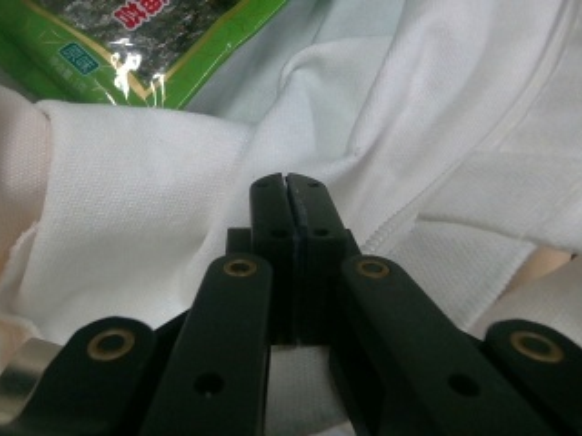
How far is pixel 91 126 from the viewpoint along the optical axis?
10.2 centimetres

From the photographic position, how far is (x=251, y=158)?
111mm

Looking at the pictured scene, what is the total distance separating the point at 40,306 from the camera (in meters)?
0.103

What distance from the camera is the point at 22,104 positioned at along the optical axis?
9.9cm

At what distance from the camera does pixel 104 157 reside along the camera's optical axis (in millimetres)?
102

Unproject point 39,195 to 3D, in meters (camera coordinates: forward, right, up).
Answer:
(0.098, -0.066, 0.006)

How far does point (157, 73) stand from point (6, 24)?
0.053m

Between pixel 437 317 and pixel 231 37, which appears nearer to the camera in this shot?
pixel 437 317

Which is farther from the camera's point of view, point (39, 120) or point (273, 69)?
point (273, 69)

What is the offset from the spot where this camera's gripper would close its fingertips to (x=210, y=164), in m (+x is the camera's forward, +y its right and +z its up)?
(0.006, -0.019, 0.011)

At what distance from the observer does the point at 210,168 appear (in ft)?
0.373

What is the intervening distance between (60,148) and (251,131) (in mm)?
53

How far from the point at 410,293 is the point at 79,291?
8.8 centimetres

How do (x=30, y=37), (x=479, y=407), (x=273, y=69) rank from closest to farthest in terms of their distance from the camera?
(x=479, y=407), (x=30, y=37), (x=273, y=69)

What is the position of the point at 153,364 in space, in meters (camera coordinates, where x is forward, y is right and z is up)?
(0.059, -0.021, -0.022)

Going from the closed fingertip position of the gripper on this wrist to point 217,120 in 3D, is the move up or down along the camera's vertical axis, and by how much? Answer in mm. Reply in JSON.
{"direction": "up", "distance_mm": 26}

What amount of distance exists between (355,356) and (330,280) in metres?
0.016

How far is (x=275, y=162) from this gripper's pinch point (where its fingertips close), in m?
0.010

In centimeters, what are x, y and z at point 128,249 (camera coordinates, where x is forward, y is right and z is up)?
(10.6, -4.5, -0.9)

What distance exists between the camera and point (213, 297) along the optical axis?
68 millimetres

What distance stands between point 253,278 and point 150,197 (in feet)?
0.159

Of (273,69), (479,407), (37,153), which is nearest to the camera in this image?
(479,407)

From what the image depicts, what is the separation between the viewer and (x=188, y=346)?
5.7cm

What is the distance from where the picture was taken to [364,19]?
162 mm

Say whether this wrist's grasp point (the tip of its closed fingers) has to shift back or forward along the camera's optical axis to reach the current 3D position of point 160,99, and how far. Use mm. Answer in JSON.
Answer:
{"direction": "forward", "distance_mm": 25}

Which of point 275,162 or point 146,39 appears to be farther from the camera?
point 146,39

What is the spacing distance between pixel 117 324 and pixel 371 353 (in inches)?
1.63
